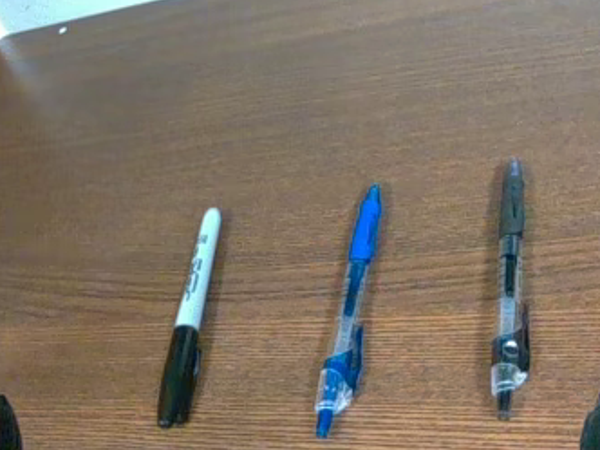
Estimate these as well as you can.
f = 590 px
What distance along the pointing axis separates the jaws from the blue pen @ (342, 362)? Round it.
about 0.13 m

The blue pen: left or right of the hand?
right

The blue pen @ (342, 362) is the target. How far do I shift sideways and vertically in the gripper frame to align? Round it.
right: 0.01 m and down: 0.09 m

